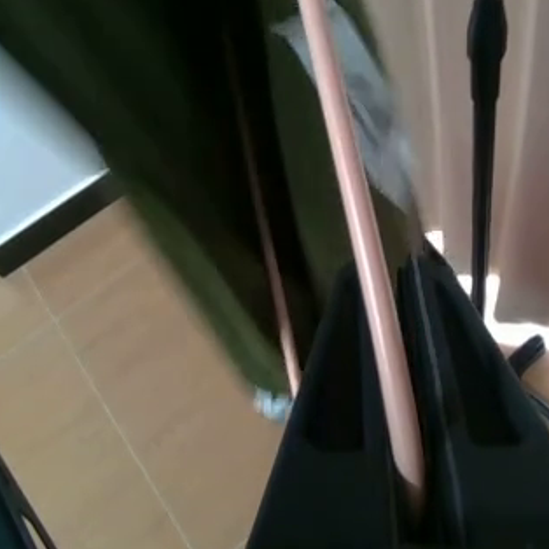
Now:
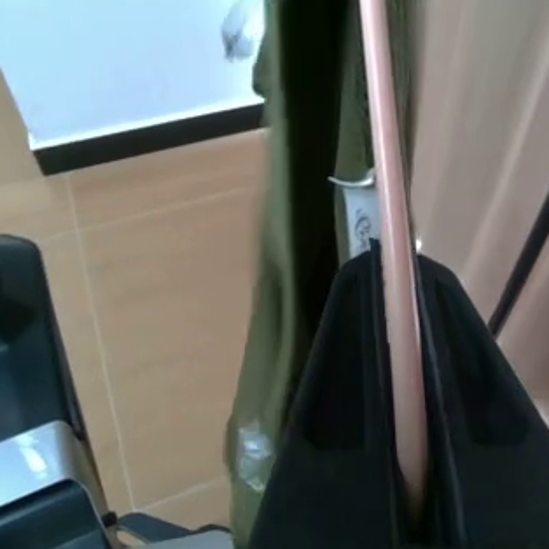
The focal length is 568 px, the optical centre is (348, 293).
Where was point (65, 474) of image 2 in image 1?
out of view
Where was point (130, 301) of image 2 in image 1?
[127, 370]
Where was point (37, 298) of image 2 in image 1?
out of view
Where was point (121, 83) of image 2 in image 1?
[35, 159]
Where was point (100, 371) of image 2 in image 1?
[124, 449]
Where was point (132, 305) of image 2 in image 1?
[130, 372]
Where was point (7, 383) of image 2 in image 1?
out of view
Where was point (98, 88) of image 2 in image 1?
[15, 173]
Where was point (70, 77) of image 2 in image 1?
out of view
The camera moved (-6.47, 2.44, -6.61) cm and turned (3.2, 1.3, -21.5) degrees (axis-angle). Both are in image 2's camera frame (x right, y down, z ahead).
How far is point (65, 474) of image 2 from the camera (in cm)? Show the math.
Match in image 1: out of view, so can't triangulate
Depth by eye: about 40.3 cm
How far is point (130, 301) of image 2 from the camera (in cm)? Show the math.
Match in image 1: (127, 370)
Lens distortion: small
Corrected for the turn = (127, 370) rotated by (-3.2, -1.3, 21.5) degrees = (92, 312)
Disparity in x = 92 - 130 = -38 px
Pixels from centre = 92 - 348 = -256 px
Depth = (focal length * move right - pixels from centre * move ahead) / disparity = (568 * (-6.47) - (-256) * (-6.61)) / (-38) = (-3674.96 - 1692.16) / (-38) = -5367.12 / (-38) = 141.2 cm
